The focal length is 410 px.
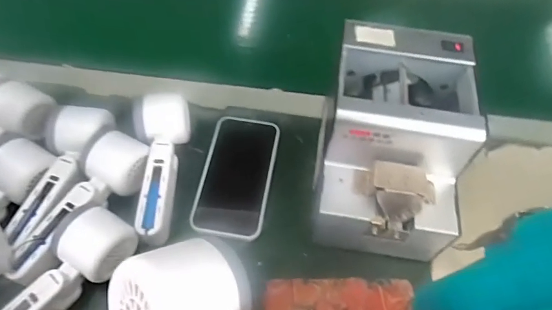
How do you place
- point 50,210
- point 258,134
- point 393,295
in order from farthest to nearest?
point 258,134, point 50,210, point 393,295

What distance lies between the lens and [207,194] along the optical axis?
1.436ft

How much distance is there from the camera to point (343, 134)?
34.3 centimetres

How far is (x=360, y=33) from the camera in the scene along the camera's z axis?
0.376 metres

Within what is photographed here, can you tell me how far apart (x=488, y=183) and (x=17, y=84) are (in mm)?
537

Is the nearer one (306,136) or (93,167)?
(93,167)

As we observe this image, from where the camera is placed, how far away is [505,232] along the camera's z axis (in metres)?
0.195

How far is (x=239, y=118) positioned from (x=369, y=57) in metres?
0.172

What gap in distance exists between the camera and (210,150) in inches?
18.35

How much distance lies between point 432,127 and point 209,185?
235 mm

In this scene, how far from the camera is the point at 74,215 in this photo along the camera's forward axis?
1.240ft

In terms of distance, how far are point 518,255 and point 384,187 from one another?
160 millimetres

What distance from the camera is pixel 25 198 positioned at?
1.293 feet

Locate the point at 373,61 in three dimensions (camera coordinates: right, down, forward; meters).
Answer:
(0.092, -0.088, 0.387)

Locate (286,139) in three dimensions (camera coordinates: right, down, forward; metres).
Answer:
(0.012, -0.018, 0.485)

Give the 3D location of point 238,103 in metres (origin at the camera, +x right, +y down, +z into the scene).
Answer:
(-0.046, -0.064, 0.503)

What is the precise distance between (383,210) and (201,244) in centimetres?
18.7

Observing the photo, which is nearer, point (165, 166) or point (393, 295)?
point (393, 295)

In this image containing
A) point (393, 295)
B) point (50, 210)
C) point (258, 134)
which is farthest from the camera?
point (258, 134)

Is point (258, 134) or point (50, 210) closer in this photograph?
point (50, 210)

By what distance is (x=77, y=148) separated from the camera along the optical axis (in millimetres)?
431

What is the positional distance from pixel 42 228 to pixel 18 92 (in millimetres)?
156

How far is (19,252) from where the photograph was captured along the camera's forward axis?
36.6 centimetres
